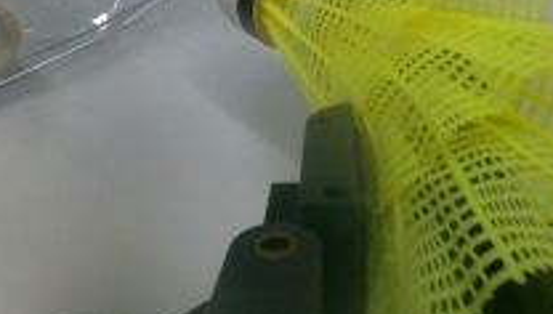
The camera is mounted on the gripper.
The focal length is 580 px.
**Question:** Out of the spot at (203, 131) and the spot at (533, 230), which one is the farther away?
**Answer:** The spot at (203, 131)

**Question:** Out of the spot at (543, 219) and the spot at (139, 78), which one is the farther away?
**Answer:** The spot at (139, 78)

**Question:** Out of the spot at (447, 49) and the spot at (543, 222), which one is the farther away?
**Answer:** The spot at (447, 49)

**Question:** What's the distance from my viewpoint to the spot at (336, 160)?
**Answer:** 8.6 cm

